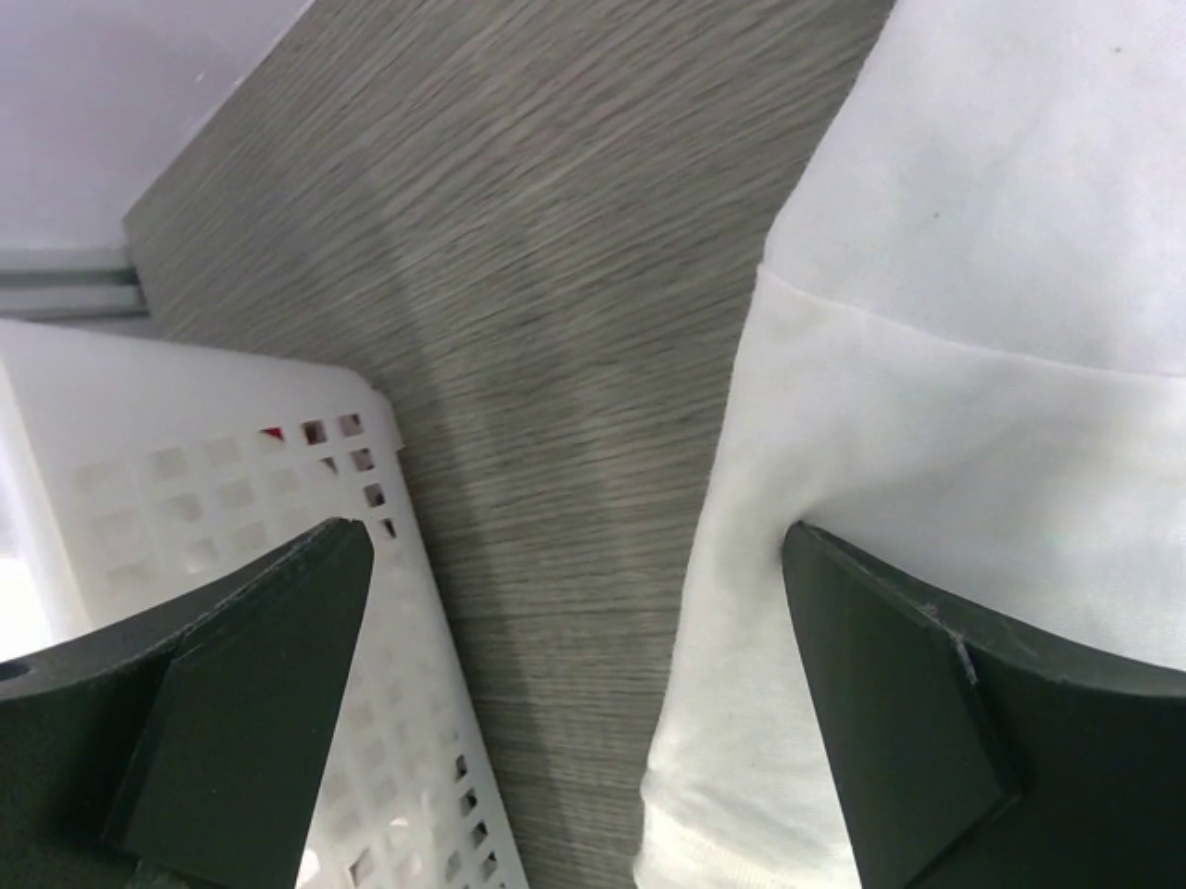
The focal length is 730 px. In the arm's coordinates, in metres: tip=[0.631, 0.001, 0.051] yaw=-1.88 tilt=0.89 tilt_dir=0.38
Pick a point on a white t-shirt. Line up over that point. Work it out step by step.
White t-shirt: pixel (966, 408)
Going straight down, the gripper lands at: (661, 501)
Gap right in the picture: about 0.066 m
Gap up in the picture: about 0.031 m
Picture right, in the arm's axes = (cos(yaw), sin(yaw)) = (cos(-1.88), sin(-1.88)) = (-0.304, -0.953)
Picture up, in the arm's axes = (-sin(yaw), cos(yaw)) = (0.953, -0.304)
Move = gap right * picture right + gap up * picture up = 0.066 * (-0.304, -0.953) + 0.031 * (0.953, -0.304) = (0.009, -0.072) m
Goal = tip + move = (0.631, 0.001) + (0.009, -0.072) = (0.640, -0.071) m
Distance to move = sqrt(0.009^2 + (-0.072)^2) = 0.073 m
Lined up before the move (within 0.02 m)? 0.073 >= 0.02, so no
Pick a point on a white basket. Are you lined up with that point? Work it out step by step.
White basket: pixel (223, 463)
Going straight down, the gripper lands at: (661, 501)
Gap right in the picture: about -0.076 m
Gap up in the picture: about 0.010 m
Picture right, in the arm's axes = (cos(yaw), sin(yaw)) = (cos(-1.88), sin(-1.88)) = (-0.304, -0.953)
Picture up, in the arm's axes = (-sin(yaw), cos(yaw)) = (0.953, -0.304)
Move = gap right * picture right + gap up * picture up = -0.076 * (-0.304, -0.953) + 0.010 * (0.953, -0.304) = (0.033, 0.069) m
Goal = tip + move = (0.631, 0.001) + (0.033, 0.069) = (0.664, 0.070) m
Distance to move = sqrt(0.033^2 + 0.069^2) = 0.076 m
Lined up (within 0.02 m)? 0.076 >= 0.02, so no
